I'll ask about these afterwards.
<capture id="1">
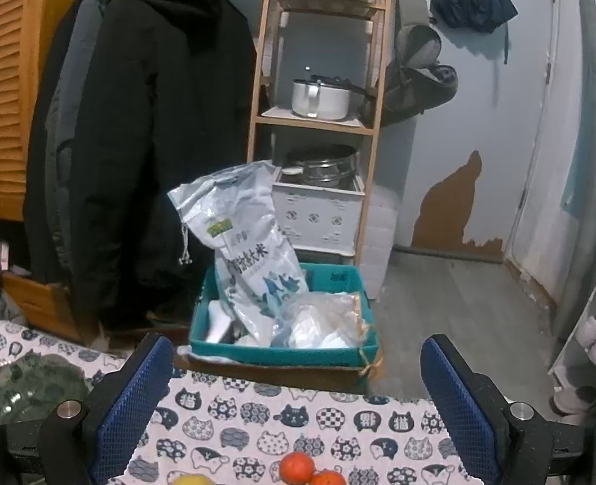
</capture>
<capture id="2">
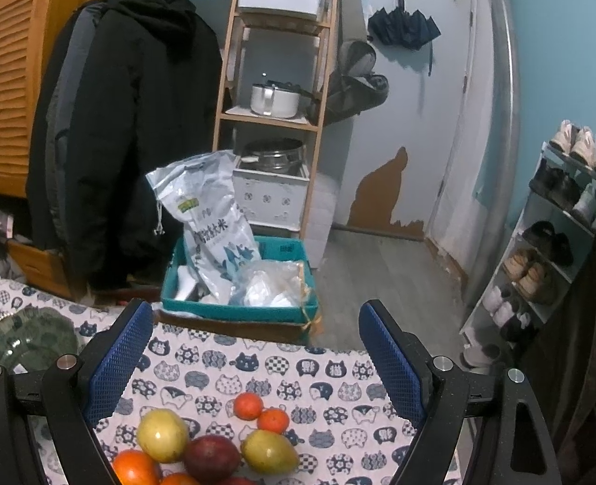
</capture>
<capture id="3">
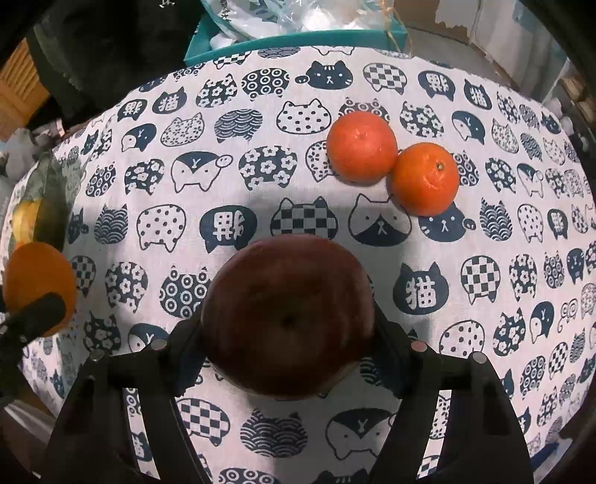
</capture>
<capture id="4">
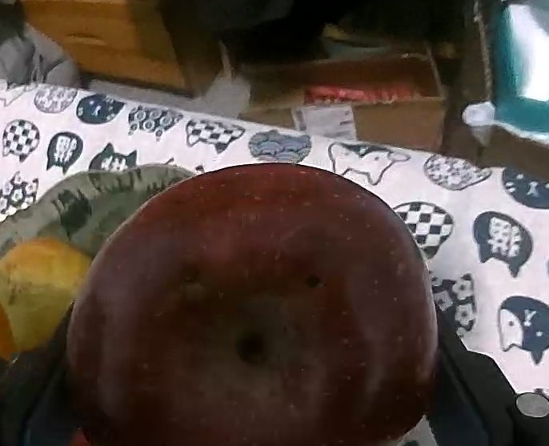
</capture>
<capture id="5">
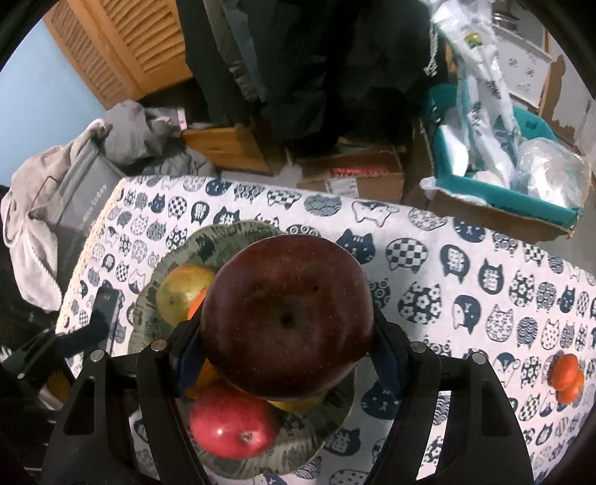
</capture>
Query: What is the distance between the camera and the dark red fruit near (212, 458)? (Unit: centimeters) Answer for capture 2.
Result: 27 centimeters
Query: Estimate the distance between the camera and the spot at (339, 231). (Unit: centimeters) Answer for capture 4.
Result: 8 centimeters
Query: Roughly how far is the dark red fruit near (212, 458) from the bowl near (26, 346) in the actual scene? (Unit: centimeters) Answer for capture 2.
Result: 41 centimeters
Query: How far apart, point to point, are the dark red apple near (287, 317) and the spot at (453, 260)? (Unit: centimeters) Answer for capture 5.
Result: 18 centimeters
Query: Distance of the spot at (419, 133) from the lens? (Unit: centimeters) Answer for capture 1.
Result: 150 centimeters
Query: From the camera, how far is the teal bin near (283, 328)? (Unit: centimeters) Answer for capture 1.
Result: 66 centimeters
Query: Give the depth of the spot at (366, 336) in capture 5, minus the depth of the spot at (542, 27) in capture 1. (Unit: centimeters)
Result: -109 centimeters
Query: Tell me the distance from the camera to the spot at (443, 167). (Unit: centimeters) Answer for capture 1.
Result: 156 centimeters
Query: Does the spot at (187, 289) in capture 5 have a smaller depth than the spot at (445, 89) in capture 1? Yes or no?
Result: Yes
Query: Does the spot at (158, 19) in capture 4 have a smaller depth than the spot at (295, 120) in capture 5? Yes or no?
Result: No
